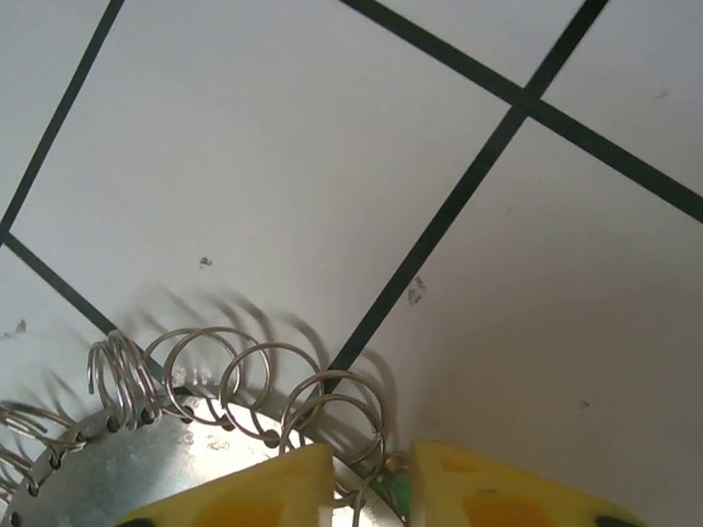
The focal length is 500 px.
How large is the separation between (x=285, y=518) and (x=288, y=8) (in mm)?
105

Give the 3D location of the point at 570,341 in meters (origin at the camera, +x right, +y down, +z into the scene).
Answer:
(0.044, 0.016, 0.099)

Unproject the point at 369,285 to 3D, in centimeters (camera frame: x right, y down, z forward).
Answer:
(0.4, 0.5, 11.0)

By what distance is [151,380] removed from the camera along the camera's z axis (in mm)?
127

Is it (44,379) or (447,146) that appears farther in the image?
(44,379)

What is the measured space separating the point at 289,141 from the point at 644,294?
8.1 centimetres

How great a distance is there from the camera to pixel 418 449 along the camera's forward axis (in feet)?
0.274

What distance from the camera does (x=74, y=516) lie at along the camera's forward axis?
134 mm

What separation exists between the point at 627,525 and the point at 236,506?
0.052 m

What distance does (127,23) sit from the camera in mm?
128

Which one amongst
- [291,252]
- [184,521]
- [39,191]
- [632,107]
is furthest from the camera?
[39,191]

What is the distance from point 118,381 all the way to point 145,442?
0.017 m

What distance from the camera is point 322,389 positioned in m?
0.114

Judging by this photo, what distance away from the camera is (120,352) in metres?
0.129

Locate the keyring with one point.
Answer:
[122, 482]

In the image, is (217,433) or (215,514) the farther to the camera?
(217,433)

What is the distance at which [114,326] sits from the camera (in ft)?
0.427

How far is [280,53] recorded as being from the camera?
116 mm
